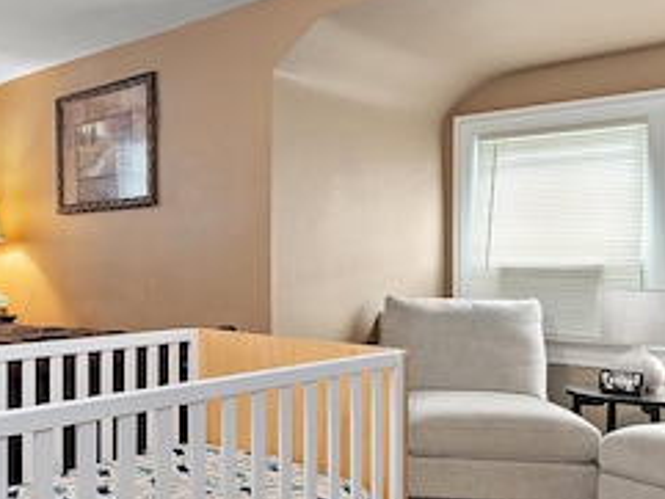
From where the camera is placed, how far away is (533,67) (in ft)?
14.7

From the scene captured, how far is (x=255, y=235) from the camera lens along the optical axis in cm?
355

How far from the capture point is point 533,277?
4514mm

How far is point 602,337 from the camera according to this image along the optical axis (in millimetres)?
3814

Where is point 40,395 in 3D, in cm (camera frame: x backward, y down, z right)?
(-231, 46, -91)

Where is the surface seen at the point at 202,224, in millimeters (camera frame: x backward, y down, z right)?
(-3739, -119, -630)

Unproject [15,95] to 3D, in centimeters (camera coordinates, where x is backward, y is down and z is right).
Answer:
(-467, -99, -199)

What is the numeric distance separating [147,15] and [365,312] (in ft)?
5.91

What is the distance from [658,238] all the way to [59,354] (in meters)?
3.03

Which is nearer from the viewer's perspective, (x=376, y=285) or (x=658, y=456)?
(x=658, y=456)

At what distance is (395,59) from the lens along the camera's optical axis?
3.94 m

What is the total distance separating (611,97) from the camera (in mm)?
4292

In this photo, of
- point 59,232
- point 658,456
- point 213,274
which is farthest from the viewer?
point 59,232

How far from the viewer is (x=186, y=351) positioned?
259 cm

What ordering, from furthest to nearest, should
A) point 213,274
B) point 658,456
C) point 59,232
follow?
point 59,232
point 213,274
point 658,456

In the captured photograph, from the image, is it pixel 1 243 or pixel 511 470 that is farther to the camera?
pixel 1 243

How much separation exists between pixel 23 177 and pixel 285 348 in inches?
118

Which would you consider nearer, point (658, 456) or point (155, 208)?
point (658, 456)

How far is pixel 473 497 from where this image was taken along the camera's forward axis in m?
3.31

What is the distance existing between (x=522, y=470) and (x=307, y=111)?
68.4 inches

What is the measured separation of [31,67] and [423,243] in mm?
2471

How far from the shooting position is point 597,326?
4.17 m

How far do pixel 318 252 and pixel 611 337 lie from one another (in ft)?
4.11
